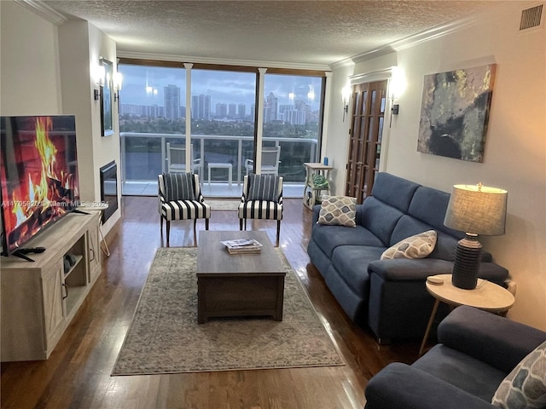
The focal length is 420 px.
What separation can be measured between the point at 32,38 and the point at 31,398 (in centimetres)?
288

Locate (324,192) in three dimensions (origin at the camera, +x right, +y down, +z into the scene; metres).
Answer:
(0.89, -0.20, 7.23)

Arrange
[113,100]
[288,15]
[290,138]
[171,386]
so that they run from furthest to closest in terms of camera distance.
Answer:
[290,138], [113,100], [288,15], [171,386]

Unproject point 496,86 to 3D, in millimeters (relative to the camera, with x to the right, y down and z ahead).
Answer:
(1641, -866, 3061)

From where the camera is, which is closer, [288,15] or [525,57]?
[525,57]

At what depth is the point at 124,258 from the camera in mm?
4344

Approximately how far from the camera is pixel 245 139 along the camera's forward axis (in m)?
7.64

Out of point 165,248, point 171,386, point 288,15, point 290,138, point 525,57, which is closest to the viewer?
point 171,386

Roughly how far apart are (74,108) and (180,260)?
1.91 m

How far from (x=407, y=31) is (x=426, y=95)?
0.64 m

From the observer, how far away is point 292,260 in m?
4.54

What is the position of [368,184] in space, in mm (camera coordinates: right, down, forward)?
(1252, -264, 5496)

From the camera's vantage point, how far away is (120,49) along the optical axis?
254 inches

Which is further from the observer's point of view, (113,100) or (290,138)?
(290,138)

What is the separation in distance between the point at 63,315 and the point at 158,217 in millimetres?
3153

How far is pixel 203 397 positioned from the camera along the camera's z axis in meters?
2.30

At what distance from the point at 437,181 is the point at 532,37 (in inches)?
56.7

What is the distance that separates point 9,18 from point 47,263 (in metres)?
1.94

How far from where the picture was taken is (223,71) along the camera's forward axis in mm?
7117

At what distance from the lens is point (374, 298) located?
2.87 m

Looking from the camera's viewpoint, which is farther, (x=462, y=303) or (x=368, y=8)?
(x=368, y=8)

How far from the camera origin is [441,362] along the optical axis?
6.53ft

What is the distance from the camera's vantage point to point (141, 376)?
245 cm
